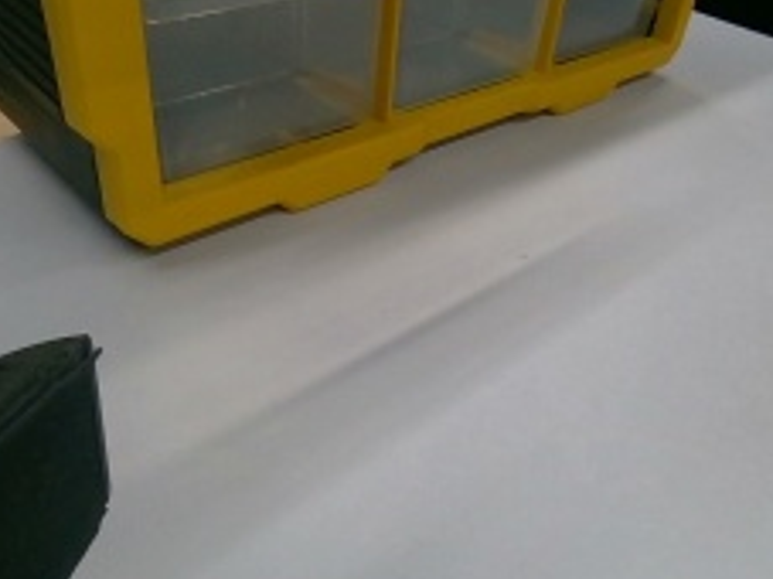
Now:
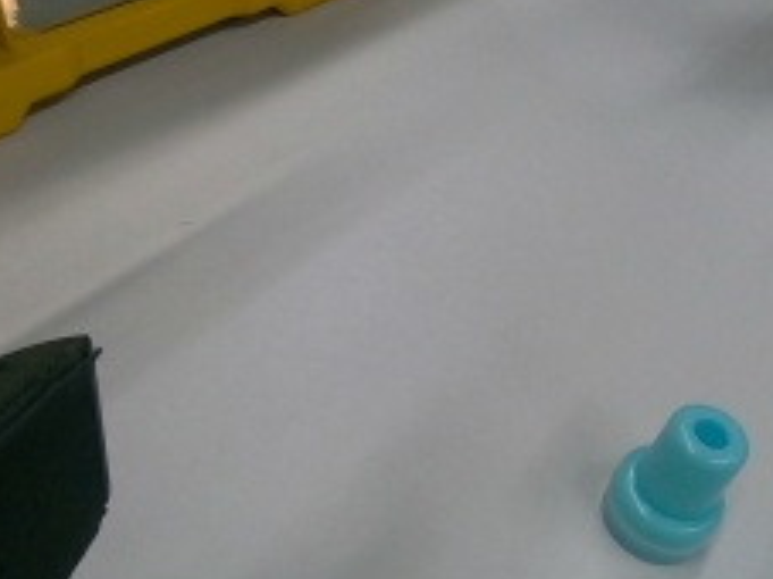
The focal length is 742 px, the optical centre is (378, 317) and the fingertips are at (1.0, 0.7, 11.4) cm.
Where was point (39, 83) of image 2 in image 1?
[401, 148]
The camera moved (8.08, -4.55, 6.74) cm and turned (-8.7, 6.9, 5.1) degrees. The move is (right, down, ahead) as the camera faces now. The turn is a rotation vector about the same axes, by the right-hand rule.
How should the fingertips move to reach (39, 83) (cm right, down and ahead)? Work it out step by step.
Same point in image 1: (401, 148)
Lens distortion: small
Without the rotation = (401, 148) rotated by (8.7, -6.9, -5.1) degrees = (289, 26)
Shift in x = 289 - 39 = 250 px
Pixels from centre = 289 - 378 = -89 px
Depth = (focal length * move right - pixels from centre * move ahead) / shift = (742 * 8.08 - (-89) * 6.74) / 250 = (5995.36 - (-599.86)) / 250 = 6595.22 / 250 = 26.4 cm
Right of the camera ~ -12.2 cm
Down from the camera ~ -8.4 cm
Offset = (right, down, depth) - fingertips = (-12.2, -8.4, 26.4) - (1.0, 0.7, 11.4) = (-13.2, -9.1, 15.0) cm
If I closed now, would that point be between the fingertips? no
